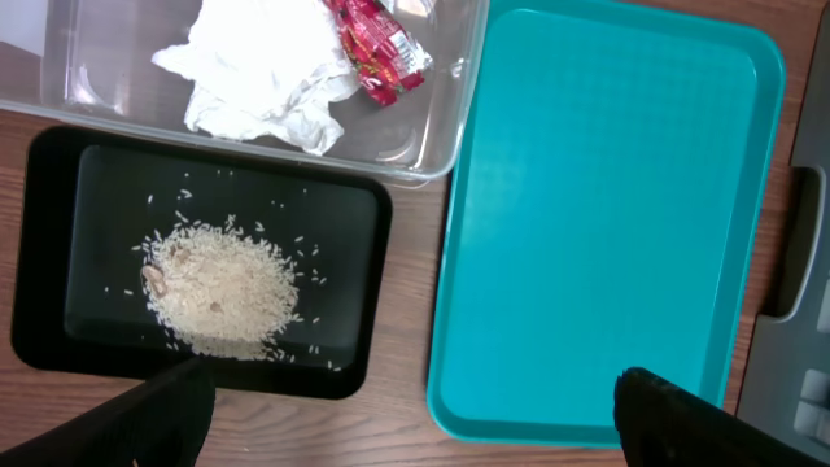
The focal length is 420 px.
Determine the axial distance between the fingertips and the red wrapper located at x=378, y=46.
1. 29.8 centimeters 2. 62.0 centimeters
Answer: 1
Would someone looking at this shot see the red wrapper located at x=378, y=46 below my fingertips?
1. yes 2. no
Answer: 2
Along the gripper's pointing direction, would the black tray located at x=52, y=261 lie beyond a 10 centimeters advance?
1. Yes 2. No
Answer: 1
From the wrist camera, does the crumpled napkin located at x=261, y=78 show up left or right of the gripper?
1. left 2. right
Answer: 1
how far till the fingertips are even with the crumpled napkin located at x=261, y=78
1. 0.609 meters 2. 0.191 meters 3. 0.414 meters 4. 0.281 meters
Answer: 4
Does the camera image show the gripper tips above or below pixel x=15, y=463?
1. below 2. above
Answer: 2
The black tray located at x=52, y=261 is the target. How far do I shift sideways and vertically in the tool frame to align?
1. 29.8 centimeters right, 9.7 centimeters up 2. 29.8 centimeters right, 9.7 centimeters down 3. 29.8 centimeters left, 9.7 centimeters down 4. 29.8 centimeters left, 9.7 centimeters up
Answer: 3
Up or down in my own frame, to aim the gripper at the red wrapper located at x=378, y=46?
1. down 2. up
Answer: 2
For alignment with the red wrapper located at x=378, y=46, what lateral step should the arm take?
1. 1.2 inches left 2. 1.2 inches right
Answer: 1
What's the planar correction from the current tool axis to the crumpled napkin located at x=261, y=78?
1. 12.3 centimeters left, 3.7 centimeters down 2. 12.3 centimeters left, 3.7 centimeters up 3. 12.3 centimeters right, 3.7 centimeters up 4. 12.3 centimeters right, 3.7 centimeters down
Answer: 2
